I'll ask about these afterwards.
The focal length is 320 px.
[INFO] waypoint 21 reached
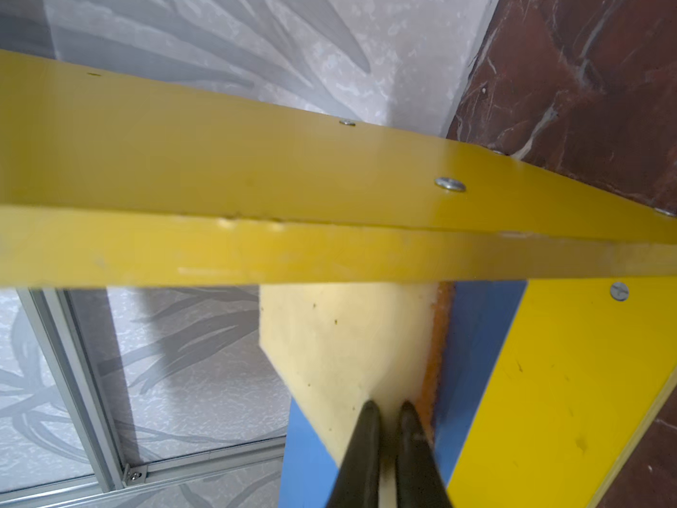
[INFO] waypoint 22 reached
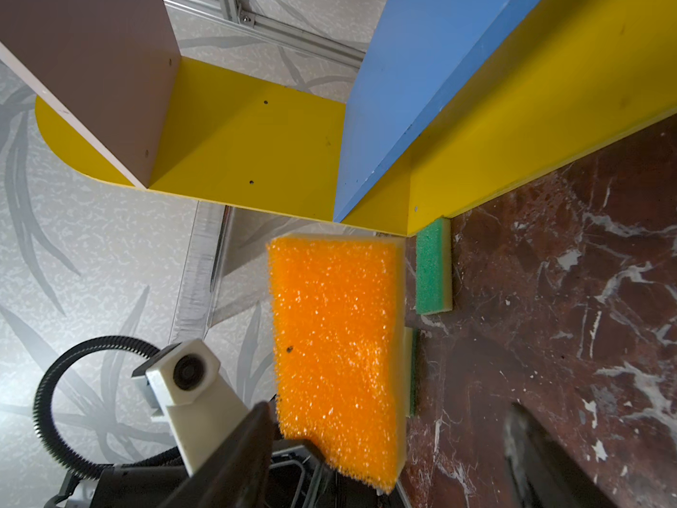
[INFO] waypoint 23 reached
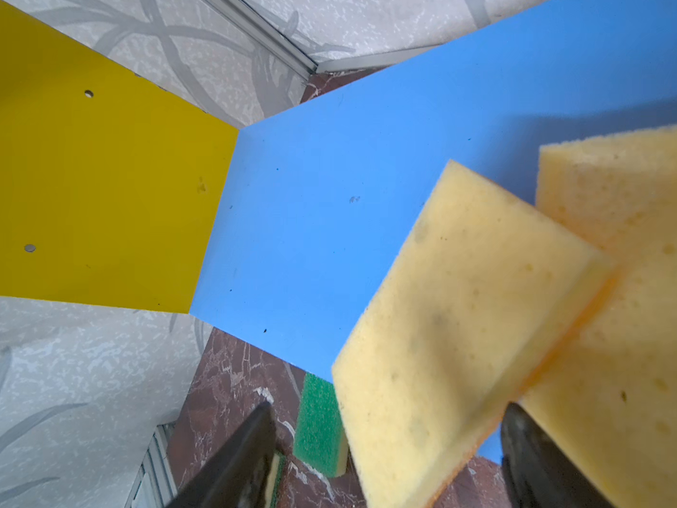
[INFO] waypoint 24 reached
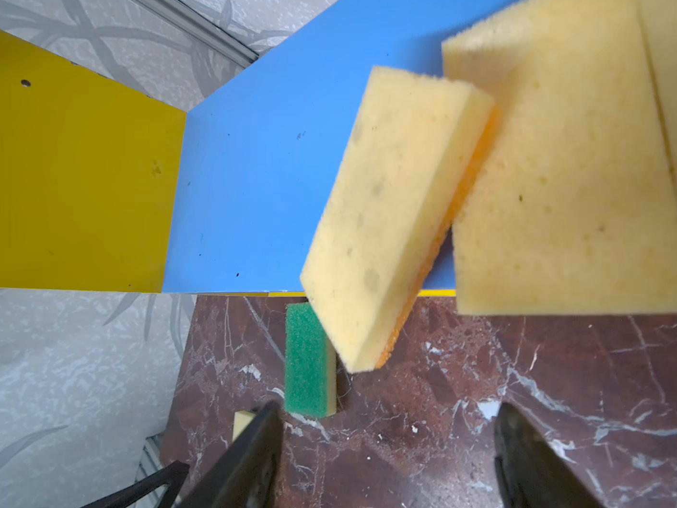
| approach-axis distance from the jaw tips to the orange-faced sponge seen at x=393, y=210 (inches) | 2.3 |
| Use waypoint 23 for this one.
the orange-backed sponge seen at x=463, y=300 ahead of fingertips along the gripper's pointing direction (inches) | 1.0 |
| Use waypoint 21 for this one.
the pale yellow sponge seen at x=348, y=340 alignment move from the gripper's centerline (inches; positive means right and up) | (-0.4, 0.6) |
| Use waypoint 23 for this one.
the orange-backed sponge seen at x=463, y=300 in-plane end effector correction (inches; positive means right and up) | (1.1, 0.7) |
